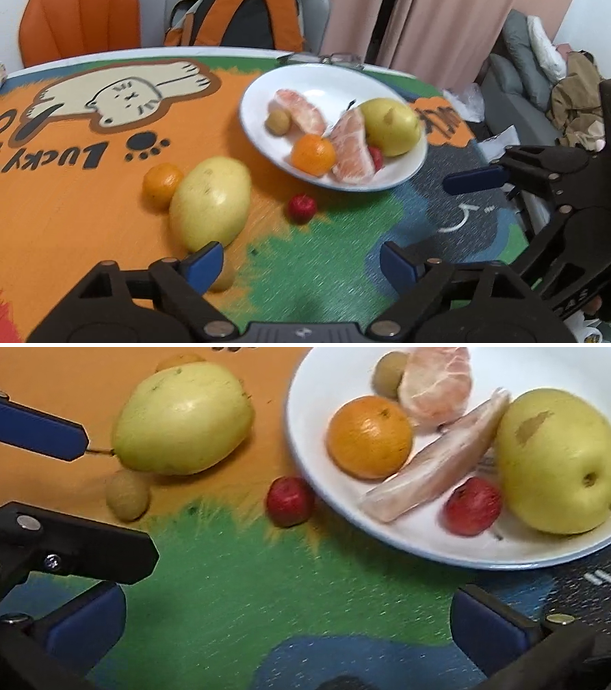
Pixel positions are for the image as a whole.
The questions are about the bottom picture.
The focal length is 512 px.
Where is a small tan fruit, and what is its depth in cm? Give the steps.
Position in the image: (127, 494)
Endpoints: (105, 486), (148, 507)
Size in the image = sqrt((148 - 105)^2 + (507 - 486)^2) = 48 px
Actual size: about 2.7 cm
Distance from the camera = focal length * actual size / size in the image = 512 * 2.7 / 48 = 28.8 cm
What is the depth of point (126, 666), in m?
0.219
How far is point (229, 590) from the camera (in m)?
0.240
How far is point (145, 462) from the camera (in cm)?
26.5
